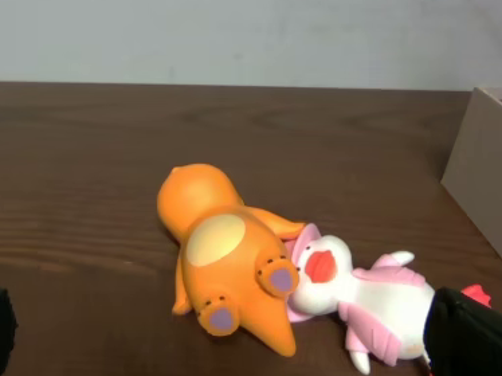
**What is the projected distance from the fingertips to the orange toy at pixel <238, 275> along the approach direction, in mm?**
About 120 mm.

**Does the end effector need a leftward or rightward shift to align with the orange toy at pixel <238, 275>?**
Right.

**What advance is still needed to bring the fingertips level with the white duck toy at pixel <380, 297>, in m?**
About 0.123 m.

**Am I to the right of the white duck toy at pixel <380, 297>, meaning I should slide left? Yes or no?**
No.

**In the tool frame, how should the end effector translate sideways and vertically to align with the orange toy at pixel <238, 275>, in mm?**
Right: 14 mm, then down: 95 mm.

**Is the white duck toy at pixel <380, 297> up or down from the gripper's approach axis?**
Down.

